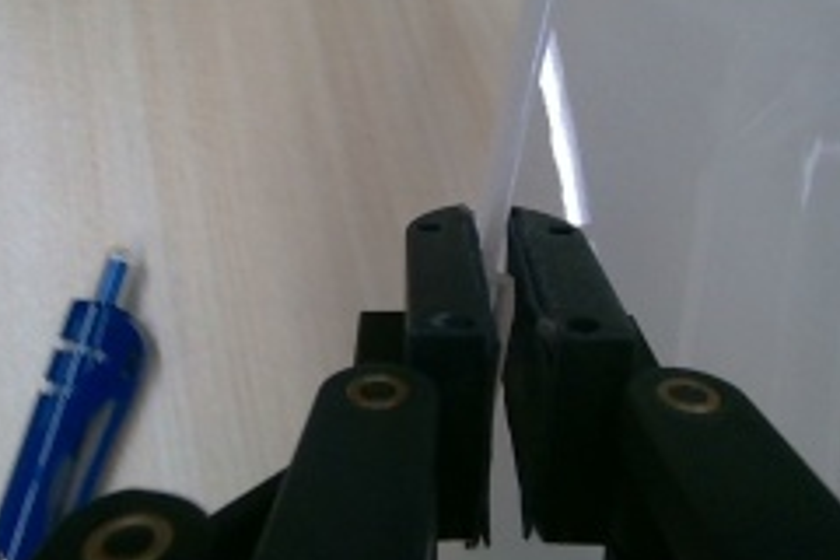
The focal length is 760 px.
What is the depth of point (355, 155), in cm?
16.7
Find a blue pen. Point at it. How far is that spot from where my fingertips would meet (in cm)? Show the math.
Where the fingertips would meet: pixel (471, 271), depth ≈ 11.2 cm
Blue pen: pixel (96, 365), depth ≈ 13.7 cm
Ahead = object depth - fingertip depth = 13.7 - 11.2 = 2.5 cm
Right of the fingertips ≈ -6.6 cm
Down from the fingertips ≈ 1.9 cm
Straight-line distance = sqrt(ahead^2 + right^2 + down^2) = sqrt(2.5^2 + (-6.6)^2 + 1.9^2) = 7.3 cm
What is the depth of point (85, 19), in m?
0.165
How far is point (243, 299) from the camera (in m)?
0.154
